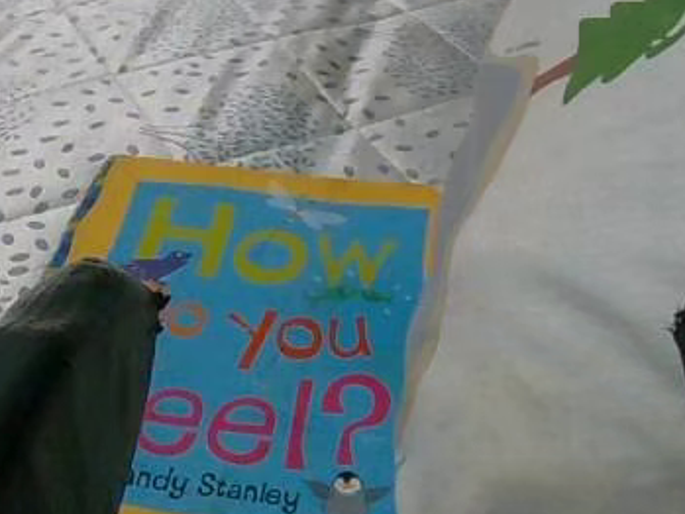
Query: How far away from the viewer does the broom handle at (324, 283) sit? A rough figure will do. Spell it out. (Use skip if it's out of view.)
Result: skip
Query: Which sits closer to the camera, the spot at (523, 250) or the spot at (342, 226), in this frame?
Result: the spot at (523, 250)
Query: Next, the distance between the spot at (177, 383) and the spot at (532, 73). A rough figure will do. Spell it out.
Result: seventeen centimetres
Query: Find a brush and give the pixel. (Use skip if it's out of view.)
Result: skip
